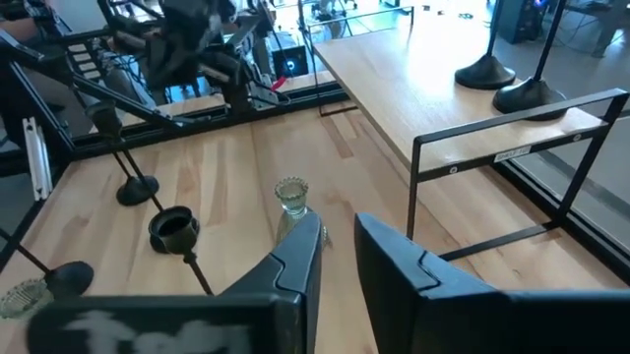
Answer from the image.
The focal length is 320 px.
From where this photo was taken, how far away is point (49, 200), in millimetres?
556

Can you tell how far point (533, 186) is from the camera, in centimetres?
42.4

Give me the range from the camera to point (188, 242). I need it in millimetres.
237

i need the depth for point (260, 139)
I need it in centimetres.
63.3

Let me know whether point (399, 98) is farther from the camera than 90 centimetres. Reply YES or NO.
NO

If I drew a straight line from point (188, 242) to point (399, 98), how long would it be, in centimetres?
28.3

